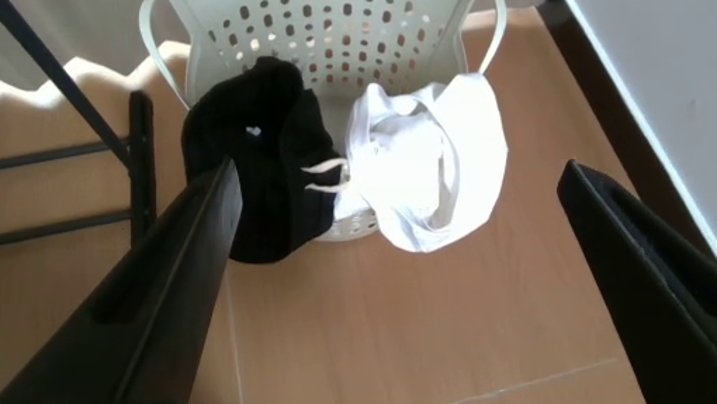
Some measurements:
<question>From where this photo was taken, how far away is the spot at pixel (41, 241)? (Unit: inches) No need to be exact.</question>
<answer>It's 33 inches away.</answer>
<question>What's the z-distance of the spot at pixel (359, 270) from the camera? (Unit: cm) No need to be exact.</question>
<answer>The spot at pixel (359, 270) sits about 83 centimetres away.</answer>
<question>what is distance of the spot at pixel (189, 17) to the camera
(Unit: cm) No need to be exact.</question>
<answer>The camera is 63 centimetres from the spot at pixel (189, 17).</answer>
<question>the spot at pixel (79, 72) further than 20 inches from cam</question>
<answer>yes</answer>
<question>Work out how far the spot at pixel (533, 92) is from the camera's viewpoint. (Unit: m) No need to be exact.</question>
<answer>Approximately 1.03 metres.</answer>
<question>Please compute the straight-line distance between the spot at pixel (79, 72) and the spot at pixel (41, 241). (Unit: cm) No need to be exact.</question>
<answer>Around 39 centimetres, point to point.</answer>
